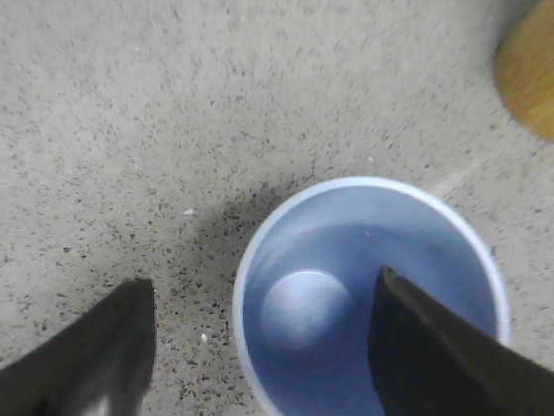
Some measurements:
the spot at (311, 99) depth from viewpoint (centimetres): 26.8
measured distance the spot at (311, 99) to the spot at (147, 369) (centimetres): 19.2
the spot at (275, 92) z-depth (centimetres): 26.7
